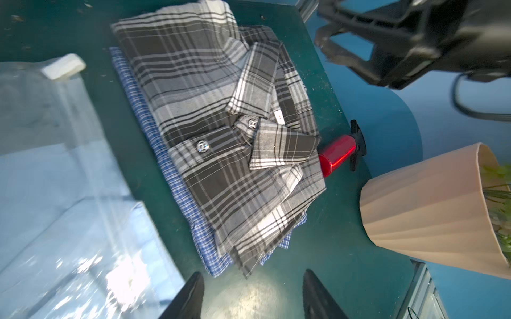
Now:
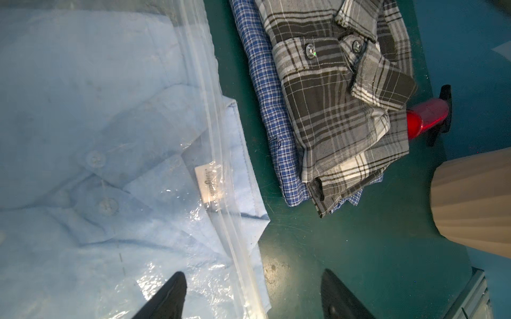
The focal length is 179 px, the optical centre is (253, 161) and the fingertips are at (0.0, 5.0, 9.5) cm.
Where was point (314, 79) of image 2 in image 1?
[211, 167]
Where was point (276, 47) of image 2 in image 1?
[169, 151]
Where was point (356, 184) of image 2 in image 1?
[277, 236]
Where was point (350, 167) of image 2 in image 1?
[267, 224]
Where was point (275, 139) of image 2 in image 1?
[190, 220]
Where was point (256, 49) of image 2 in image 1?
[159, 146]
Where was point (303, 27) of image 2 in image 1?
[194, 126]
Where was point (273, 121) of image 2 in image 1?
[186, 205]
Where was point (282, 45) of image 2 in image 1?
[174, 150]
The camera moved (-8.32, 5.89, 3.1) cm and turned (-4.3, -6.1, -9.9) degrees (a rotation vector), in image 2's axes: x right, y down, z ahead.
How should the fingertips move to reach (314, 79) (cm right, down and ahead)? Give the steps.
In image 1: (211, 167)
Lens distortion: small
With the camera's turn undone = (211, 167) rotated by (4.3, 6.1, 9.9) degrees = (231, 148)
Shift in x = 231 - 314 = -83 px
Pixels from centre = 231 - 253 = -22 px
Depth = (focal length × move right - pixels from centre × move ahead) / shift = (179 × (-8.32) - (-22) × 3.1) / (-83) = (-1489.28 - (-68.2)) / (-83) = -1421.08 / (-83) = 17.1 cm
Right of the camera ≈ 5.8 cm
Down from the camera ≈ -7.4 cm
From the fingertips = (right, down, depth) - fingertips = (5.8, -7.4, 17.1) - (0.0, 5.0, 9.5) = (5.8, -12.4, 7.6) cm
If I closed now, would that point be between the fingertips? no
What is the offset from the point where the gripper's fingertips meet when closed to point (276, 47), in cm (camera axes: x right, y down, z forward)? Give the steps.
In image 1: (169, 151)
Lens distortion: small
With the camera's turn undone = (169, 151) rotated by (4.3, 6.1, 9.9) degrees = (194, 126)
Shift in x = 194 - 276 = -82 px
Pixels from centre = 194 - 253 = -59 px
Depth = (focal length × move right - pixels from centre × move ahead) / shift = (179 × (-8.32) - (-59) × 3.1) / (-82) = (-1489.28 - (-182.9)) / (-82) = -1306.38 / (-82) = 15.9 cm
Right of the camera ≈ 2.0 cm
Down from the camera ≈ -9.5 cm
From the fingertips = (right, down, depth) - fingertips = (2.0, -9.5, 15.9) - (0.0, 5.0, 9.5) = (2.0, -14.5, 6.4) cm
If I closed now, would that point be between the fingertips? no
